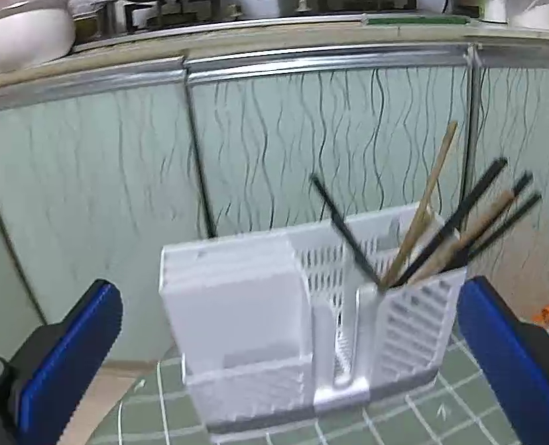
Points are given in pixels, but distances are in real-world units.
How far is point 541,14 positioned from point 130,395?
0.86 m

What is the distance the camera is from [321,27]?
0.56m

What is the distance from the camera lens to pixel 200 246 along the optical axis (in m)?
0.33

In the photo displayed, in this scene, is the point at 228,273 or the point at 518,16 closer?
the point at 228,273

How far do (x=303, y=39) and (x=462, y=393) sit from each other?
0.51m

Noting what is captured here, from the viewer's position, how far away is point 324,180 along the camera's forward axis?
0.66 metres

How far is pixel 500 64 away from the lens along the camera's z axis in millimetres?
543

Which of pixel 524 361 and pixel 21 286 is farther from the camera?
pixel 21 286

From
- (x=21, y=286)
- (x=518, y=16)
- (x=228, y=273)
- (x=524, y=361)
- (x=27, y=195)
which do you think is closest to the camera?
(x=524, y=361)

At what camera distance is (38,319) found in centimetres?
83.3

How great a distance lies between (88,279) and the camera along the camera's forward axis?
77.6cm

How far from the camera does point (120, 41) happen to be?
627 millimetres

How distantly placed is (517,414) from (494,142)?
64.7cm

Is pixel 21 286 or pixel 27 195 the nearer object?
pixel 27 195

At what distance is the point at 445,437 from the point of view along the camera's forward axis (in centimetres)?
33.3

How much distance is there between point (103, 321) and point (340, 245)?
11.21 inches

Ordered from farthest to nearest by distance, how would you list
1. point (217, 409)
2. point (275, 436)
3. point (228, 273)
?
point (275, 436), point (217, 409), point (228, 273)

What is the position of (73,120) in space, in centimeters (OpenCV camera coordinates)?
(-33.7, -16.2, 60.6)

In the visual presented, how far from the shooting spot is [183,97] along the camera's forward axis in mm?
592

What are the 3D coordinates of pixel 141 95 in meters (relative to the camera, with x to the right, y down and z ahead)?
(-0.209, -0.193, 0.589)

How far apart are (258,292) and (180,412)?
0.652 ft

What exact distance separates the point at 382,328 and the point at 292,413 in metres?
0.12

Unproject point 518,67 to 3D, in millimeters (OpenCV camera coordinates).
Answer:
(400, -243, 543)
